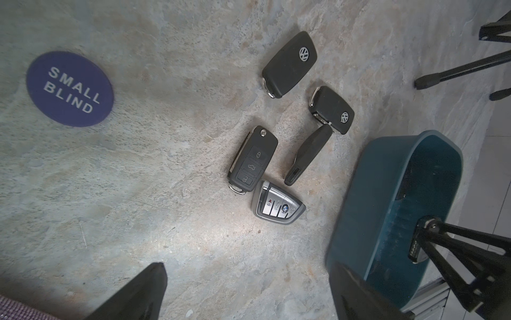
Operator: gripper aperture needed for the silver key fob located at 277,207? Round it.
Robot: 4 centimeters
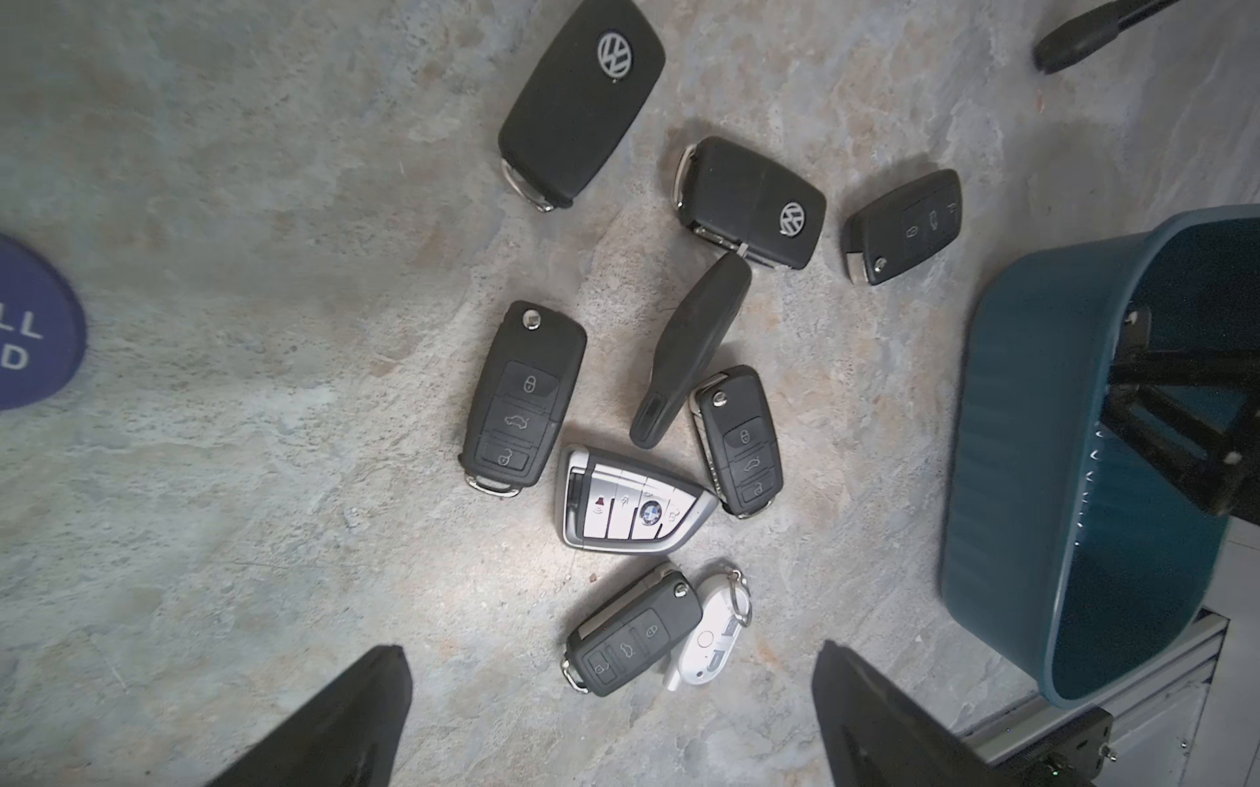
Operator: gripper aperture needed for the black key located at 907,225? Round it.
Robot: 4 centimeters
